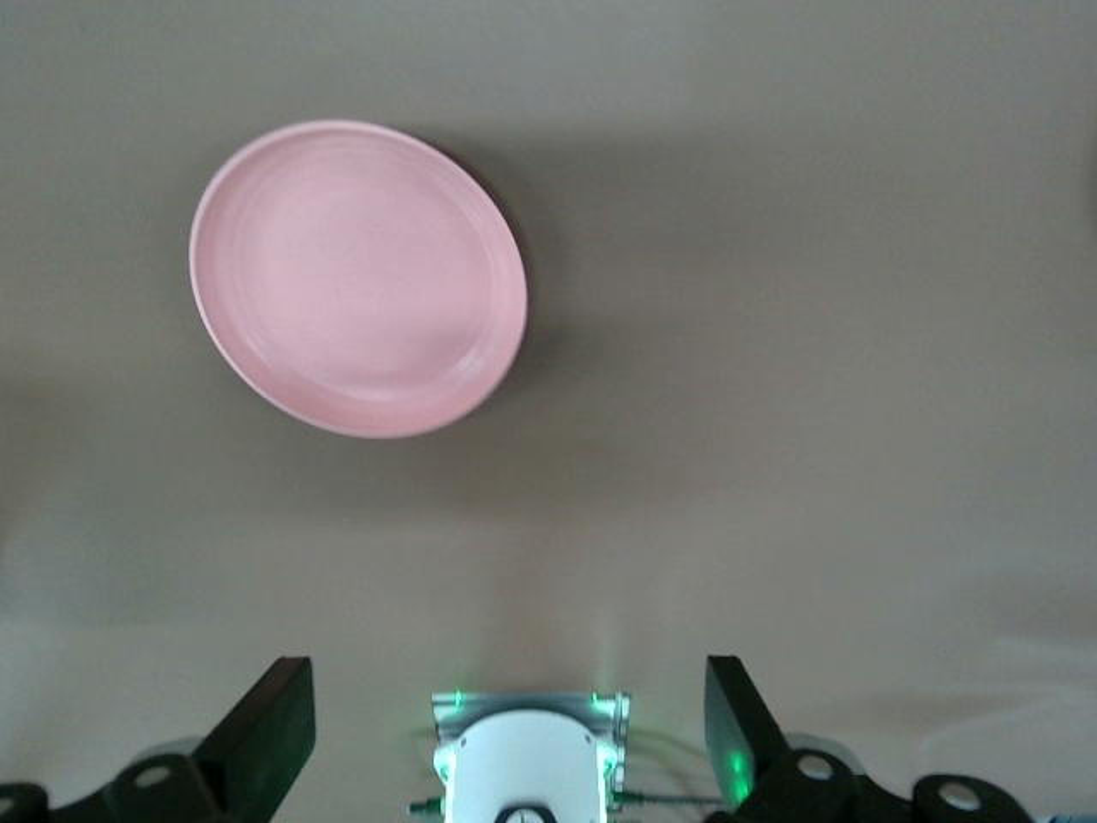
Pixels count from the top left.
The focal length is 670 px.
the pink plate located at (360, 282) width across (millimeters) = 196
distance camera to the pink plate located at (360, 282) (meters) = 0.418
